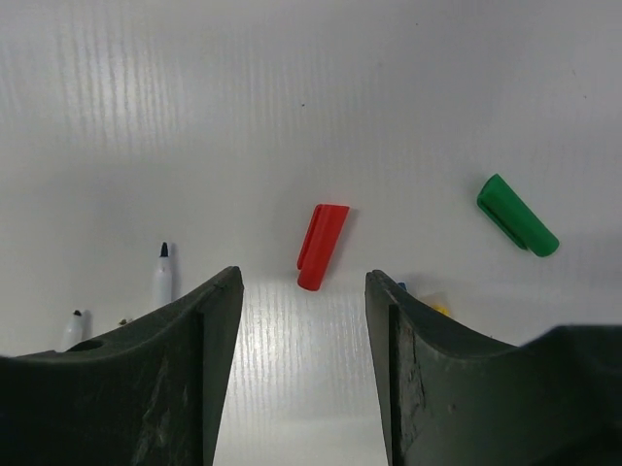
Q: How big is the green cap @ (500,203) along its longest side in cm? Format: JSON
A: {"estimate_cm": 4.2}
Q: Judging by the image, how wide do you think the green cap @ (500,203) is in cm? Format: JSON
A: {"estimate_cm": 1.4}
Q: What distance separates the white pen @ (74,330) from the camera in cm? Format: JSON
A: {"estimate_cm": 19.3}
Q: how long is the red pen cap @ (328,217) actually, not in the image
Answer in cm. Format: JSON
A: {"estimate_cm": 4.1}
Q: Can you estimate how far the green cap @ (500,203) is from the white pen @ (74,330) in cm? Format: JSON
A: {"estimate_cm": 21.4}
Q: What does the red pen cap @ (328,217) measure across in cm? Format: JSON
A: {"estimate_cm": 1.4}
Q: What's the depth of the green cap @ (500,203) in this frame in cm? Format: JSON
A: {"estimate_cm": 16.3}
